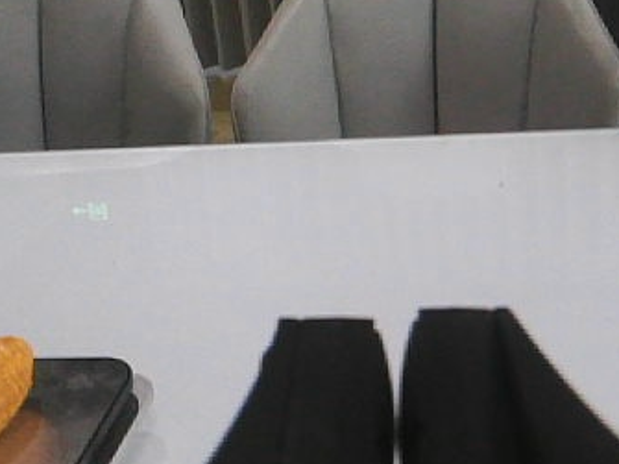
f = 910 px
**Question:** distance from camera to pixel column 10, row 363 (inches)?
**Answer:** 17.3 in

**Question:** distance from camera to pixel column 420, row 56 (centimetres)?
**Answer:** 117.8 cm

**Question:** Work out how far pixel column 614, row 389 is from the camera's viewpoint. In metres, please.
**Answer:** 0.489 m

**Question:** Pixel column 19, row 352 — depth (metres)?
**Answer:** 0.447 m

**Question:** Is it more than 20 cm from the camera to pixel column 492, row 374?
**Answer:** no

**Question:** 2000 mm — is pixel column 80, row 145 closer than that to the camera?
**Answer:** yes

